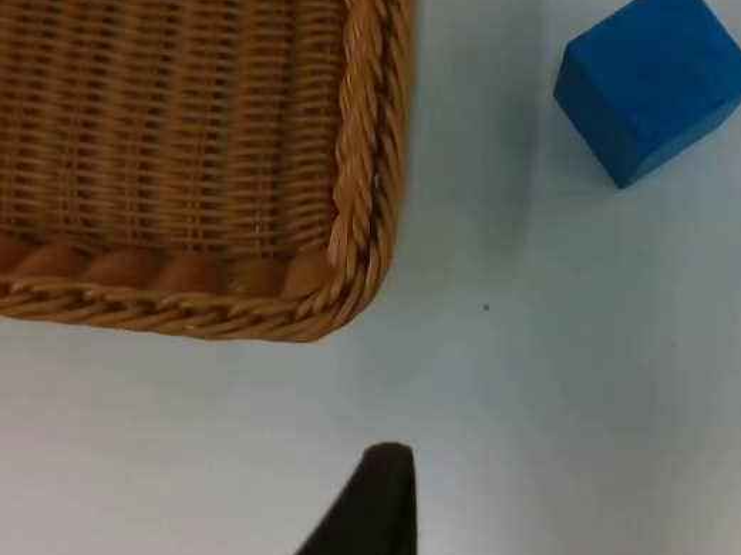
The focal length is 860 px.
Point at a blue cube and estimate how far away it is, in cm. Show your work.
Pixel: (654, 77)
Edge pixels: (578, 130), (723, 27)
Size in pixels = √((723 − 578)² + (130 − 27)²) = 178 px
Real size ≈ 6.6 cm
Distance = focal length × real size / size in pixels = 860 × 6.6 / 178 = 31.9 cm
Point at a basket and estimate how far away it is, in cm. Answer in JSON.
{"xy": [363, 117], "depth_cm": 29.3}
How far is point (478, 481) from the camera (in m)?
0.334
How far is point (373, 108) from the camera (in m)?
0.293
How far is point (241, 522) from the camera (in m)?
0.332
